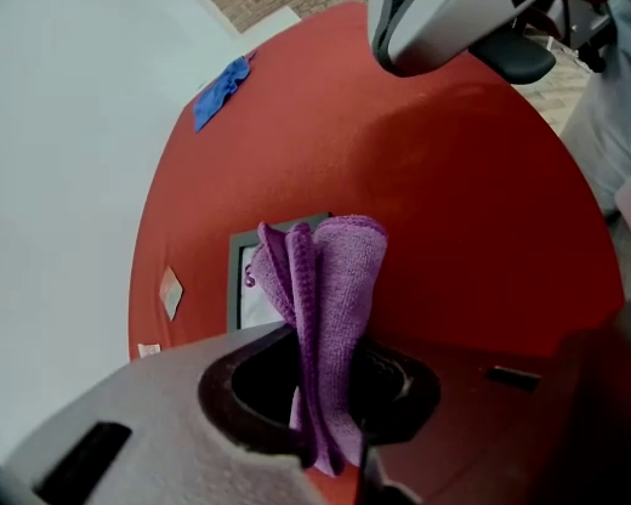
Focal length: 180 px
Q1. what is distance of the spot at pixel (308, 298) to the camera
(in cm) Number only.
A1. 8.4

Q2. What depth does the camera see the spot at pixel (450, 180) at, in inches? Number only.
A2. 4.6

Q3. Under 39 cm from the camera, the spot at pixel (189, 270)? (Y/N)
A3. Y

